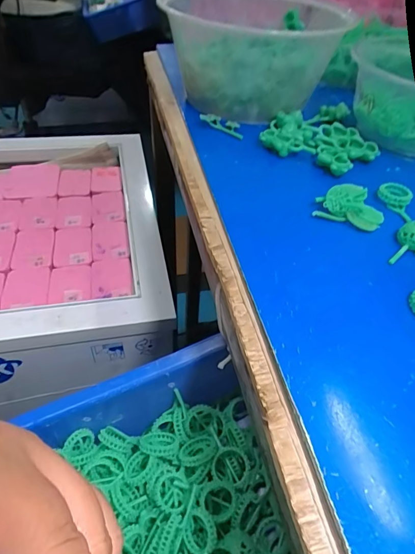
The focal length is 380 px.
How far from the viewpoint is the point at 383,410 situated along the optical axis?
0.158 meters

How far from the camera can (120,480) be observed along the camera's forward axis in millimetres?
246

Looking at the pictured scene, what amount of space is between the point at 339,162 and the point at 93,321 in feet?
0.854

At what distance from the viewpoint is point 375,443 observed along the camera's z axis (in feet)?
0.485

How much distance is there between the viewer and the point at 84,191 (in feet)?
1.840

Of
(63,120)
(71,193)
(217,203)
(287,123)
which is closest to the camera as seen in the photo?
(217,203)

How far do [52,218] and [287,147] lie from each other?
34.4 cm

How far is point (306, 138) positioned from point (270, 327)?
0.623 ft

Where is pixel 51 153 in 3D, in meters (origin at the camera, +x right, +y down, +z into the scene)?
(-0.250, -0.197, 0.606)

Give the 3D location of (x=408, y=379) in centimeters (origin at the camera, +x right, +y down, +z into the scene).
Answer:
(9.0, 4.6, 16.8)

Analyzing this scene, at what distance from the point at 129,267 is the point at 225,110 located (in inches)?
8.34

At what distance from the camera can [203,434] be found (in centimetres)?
26.6

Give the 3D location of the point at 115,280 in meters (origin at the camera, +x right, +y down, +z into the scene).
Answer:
(-0.107, 0.005, 0.436)

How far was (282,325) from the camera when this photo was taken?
18.6 centimetres

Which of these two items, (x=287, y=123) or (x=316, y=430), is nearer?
(x=316, y=430)

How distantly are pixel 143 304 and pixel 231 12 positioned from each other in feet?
1.003

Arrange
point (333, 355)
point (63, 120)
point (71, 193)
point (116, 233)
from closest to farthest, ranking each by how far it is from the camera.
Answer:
point (333, 355), point (116, 233), point (71, 193), point (63, 120)

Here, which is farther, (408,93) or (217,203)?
(408,93)

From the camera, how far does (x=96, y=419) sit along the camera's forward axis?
261 millimetres

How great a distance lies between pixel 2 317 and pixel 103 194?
0.250 meters

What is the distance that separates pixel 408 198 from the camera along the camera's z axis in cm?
26.0

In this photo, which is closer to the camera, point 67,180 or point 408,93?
point 408,93

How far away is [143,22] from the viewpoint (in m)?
1.122
